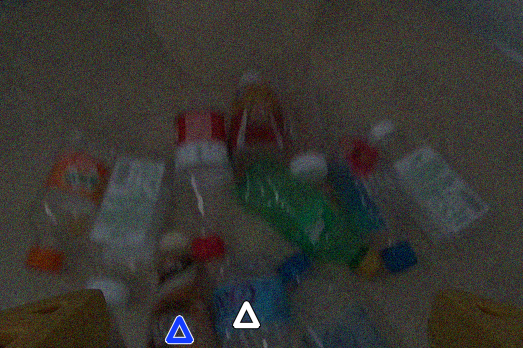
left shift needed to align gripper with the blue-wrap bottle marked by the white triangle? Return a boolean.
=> true
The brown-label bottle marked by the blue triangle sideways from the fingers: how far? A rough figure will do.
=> left: 0.07 m
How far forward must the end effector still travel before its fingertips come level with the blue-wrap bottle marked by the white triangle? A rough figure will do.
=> 0.17 m
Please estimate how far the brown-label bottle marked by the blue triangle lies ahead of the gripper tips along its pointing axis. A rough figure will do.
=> 0.16 m
